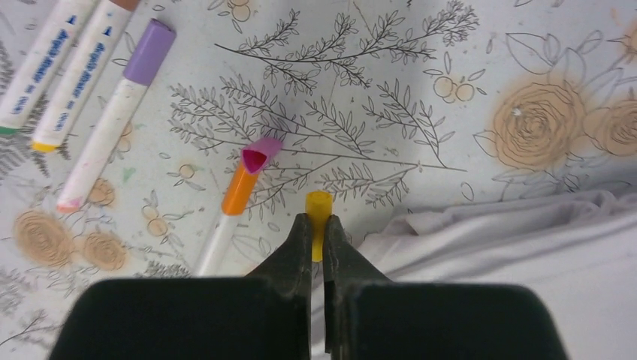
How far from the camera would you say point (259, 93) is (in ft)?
0.537

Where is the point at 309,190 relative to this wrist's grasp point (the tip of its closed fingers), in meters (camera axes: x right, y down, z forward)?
(-0.006, -0.014, 0.026)

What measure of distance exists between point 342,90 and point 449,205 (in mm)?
81

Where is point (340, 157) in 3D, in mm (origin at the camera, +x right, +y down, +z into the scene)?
(10, -14, 169)

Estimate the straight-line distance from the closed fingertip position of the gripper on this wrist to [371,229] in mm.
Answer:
41

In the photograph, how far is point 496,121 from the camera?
0.509 feet

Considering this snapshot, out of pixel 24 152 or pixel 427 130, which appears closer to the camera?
pixel 427 130

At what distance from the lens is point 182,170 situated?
18.0cm

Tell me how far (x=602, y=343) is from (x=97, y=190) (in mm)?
272

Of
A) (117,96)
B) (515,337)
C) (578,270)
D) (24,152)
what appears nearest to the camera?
(515,337)

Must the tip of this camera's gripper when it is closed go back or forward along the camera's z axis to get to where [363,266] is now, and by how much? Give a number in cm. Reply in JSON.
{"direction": "back", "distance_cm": 6.2}

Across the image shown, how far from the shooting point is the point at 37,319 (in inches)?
8.86

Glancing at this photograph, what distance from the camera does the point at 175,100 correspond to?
0.169 meters

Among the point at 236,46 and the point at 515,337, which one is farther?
the point at 236,46

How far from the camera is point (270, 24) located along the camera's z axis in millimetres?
154

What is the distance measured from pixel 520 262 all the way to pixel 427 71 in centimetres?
9.7

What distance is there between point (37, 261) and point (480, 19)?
0.959 feet

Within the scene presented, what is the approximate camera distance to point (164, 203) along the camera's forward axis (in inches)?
7.39

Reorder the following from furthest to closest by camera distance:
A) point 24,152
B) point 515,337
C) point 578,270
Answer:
point 24,152
point 578,270
point 515,337

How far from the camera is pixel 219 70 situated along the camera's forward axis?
0.532 ft

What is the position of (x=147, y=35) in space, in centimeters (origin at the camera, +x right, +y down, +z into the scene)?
(-8.2, -7.0, 15.2)

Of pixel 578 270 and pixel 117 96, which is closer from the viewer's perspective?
pixel 578 270

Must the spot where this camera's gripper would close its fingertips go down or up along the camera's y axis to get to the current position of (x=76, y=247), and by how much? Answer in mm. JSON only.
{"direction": "down", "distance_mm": 23}

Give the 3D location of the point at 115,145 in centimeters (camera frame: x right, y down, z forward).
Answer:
(-11.3, -2.1, 17.8)

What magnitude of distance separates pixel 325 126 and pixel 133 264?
5.86 inches

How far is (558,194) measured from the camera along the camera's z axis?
0.161 m

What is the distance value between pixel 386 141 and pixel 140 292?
14.4 centimetres
